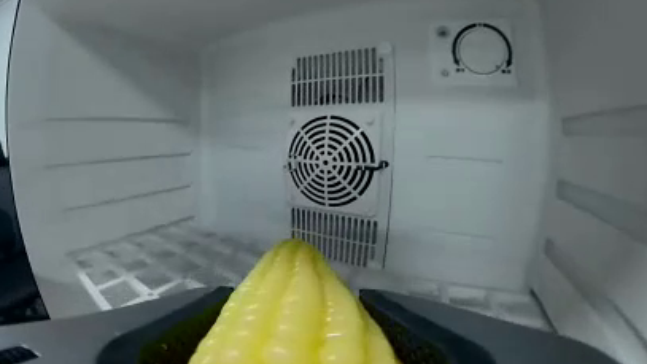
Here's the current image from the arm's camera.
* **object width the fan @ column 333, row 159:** 7.9 cm
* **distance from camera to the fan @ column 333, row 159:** 19.8 cm
